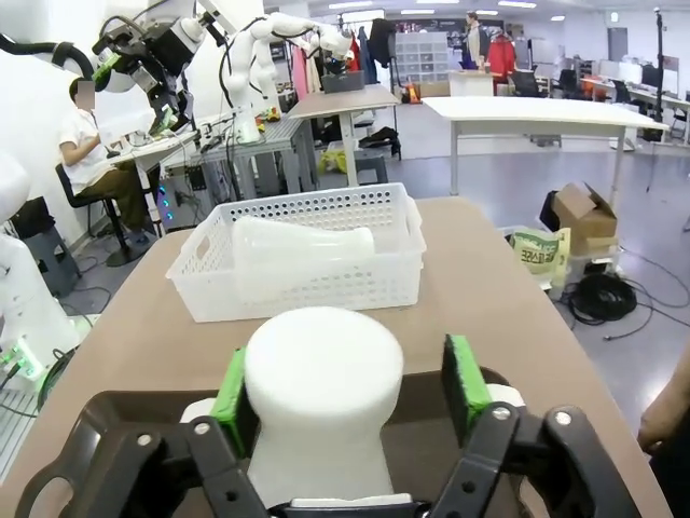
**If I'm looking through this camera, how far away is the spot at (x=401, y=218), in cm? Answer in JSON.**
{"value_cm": 56.4}

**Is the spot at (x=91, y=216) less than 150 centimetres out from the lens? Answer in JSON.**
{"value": false}

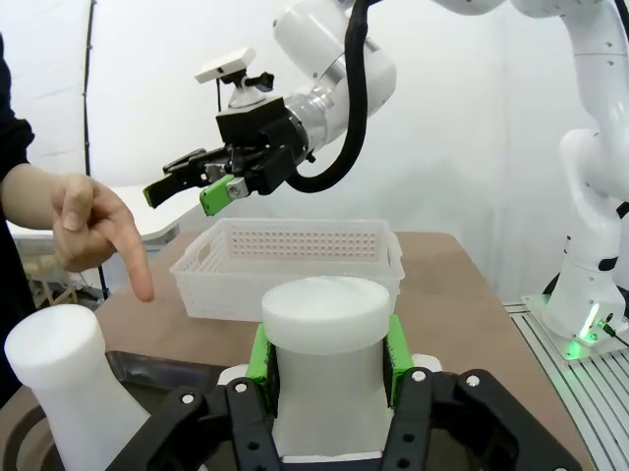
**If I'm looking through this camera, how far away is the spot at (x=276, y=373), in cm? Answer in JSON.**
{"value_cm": 12.8}

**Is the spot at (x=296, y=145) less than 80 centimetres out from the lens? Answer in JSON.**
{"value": true}

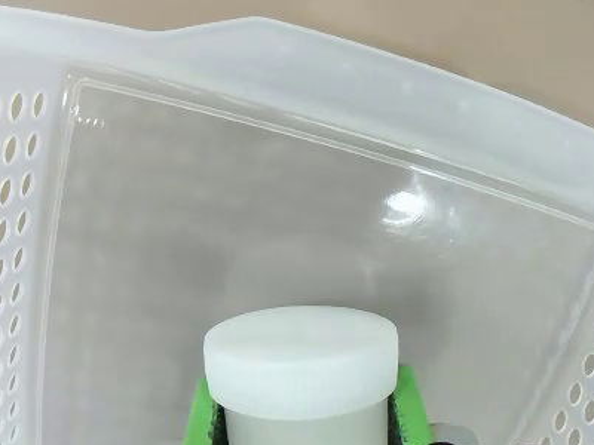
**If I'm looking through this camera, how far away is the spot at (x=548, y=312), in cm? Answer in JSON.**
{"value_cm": 17.3}

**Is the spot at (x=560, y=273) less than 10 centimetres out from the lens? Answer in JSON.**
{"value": false}

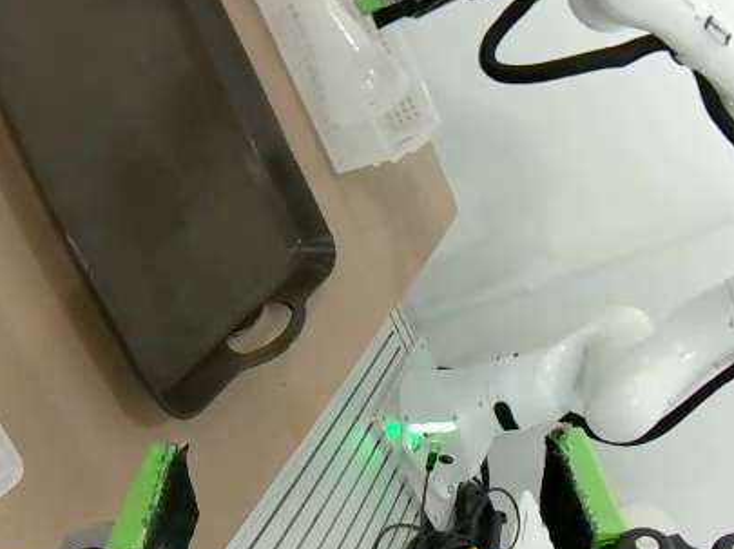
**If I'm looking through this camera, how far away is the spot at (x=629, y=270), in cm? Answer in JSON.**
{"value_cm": 168.4}

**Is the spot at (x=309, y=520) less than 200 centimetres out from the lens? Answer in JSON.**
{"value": true}

